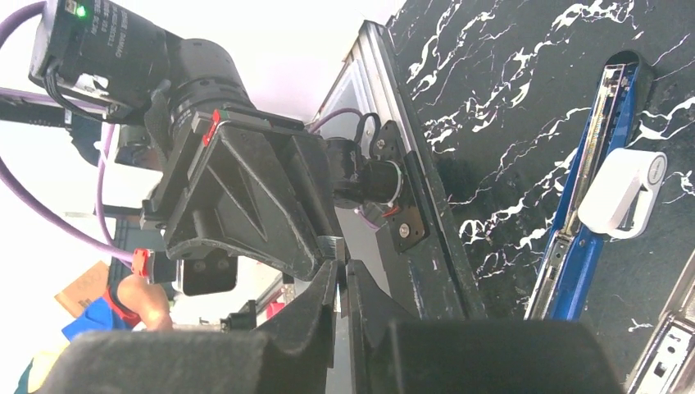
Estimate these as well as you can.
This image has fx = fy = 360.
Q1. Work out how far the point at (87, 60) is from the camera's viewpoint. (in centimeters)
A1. The z-distance from the camera to the point at (87, 60) is 18.7 centimeters.

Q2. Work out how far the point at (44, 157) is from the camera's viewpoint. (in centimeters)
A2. The z-distance from the camera to the point at (44, 157) is 231.4 centimeters.

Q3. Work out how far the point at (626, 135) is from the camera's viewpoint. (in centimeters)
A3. The z-distance from the camera to the point at (626, 135) is 26.3 centimeters.

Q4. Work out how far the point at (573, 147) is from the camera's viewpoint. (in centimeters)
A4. The z-distance from the camera to the point at (573, 147) is 30.7 centimeters.

